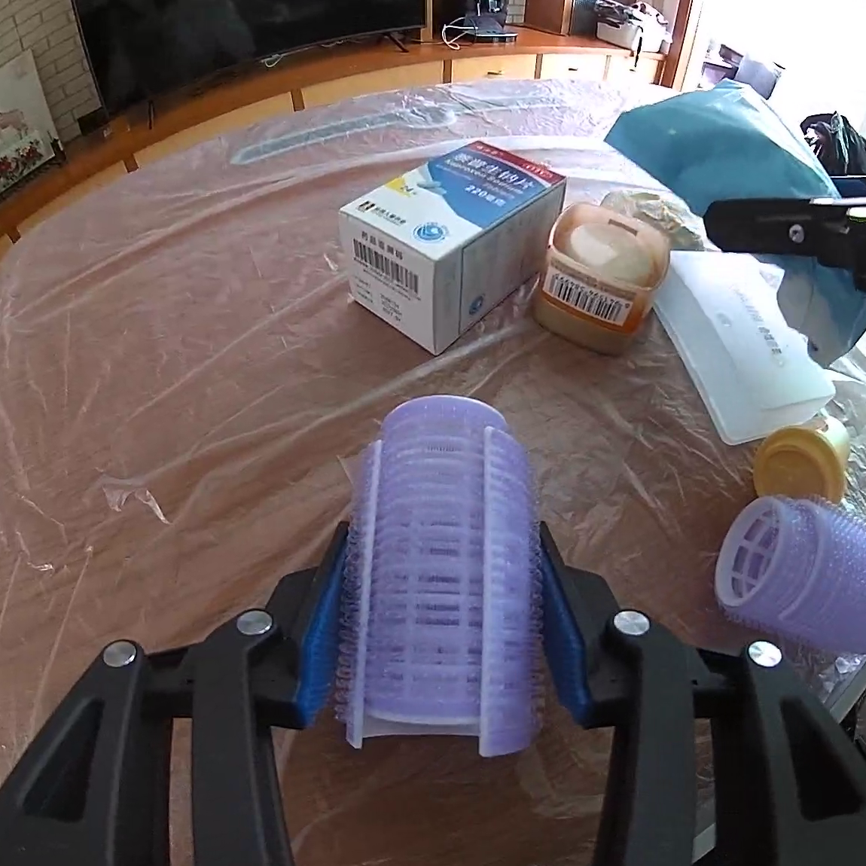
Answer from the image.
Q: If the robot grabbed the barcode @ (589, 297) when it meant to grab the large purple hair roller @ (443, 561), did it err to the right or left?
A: right
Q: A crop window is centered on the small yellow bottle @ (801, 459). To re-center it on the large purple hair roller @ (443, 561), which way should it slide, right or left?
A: left
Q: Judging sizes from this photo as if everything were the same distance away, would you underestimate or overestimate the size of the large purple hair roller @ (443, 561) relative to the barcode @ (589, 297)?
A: overestimate
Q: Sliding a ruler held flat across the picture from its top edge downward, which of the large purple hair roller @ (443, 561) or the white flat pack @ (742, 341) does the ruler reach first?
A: the white flat pack
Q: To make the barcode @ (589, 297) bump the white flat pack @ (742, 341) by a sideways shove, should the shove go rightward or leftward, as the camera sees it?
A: rightward
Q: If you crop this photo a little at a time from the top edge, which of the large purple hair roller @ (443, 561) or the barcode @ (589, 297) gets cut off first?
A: the barcode
